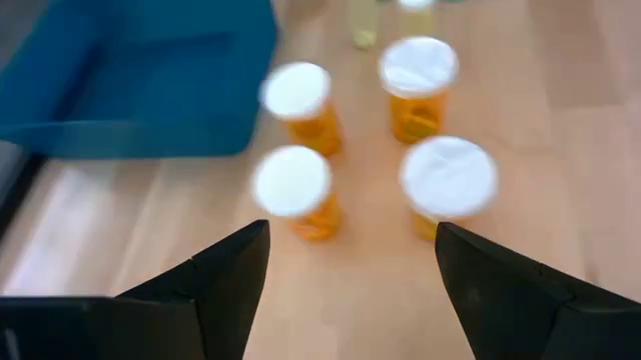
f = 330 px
Q: So is the small pale bottle at (362, 15) left of the fingers, or right of them? Format: JSON
A: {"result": "right"}
Q: Which way, up or down in the wrist camera picture, should the jaws move so they point straight at the small pale bottle at (362, 15)? Format: JSON
A: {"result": "up"}
Q: Quick one: lateral offset from the jaws to the white cap at (448, 174)? In mm, please. Format: JSON Positive means left.
A: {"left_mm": -53}
Q: If the gripper moves 430 millimetres in the direction it points, is it still short of the small pale bottle at (362, 15), or not? Format: JSON
A: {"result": false}
Q: How far to go forward till I'm level with the white cap at (448, 174)? In mm, please. Format: JSON
A: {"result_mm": 59}
